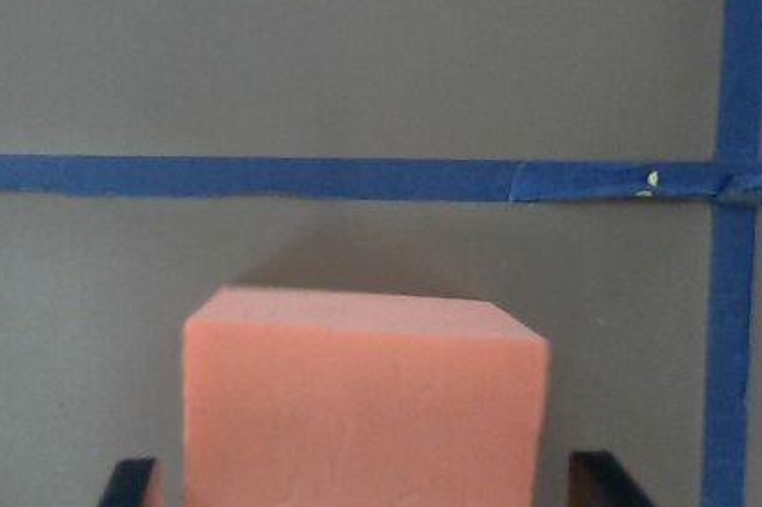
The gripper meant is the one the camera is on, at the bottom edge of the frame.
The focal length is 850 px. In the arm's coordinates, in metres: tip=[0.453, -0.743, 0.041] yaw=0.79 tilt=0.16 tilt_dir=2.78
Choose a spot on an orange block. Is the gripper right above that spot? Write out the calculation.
Orange block: at (360, 424)
Where the gripper would land: (361, 490)
Offset right in the picture ~ 0.001 m
Offset up in the picture ~ 0.019 m
Picture right, in the arm's axes = (cos(yaw), sin(yaw)) = (cos(0.79), sin(0.79)) = (0.704, 0.710)
Picture up, in the arm's axes = (-sin(yaw), cos(yaw)) = (-0.710, 0.704)
Move = offset right * picture right + offset up * picture up = 0.001 * (0.704, 0.710) + 0.019 * (-0.710, 0.704) = (-0.013, 0.014) m
New position = tip + move = (0.453, -0.743) + (-0.013, 0.014) = (0.440, -0.729) m
Length of the move = sqrt((-0.013)**2 + 0.014**2) = 0.019 m
Lined up (within 0.02 m)? 0.019 < 0.02, so yes
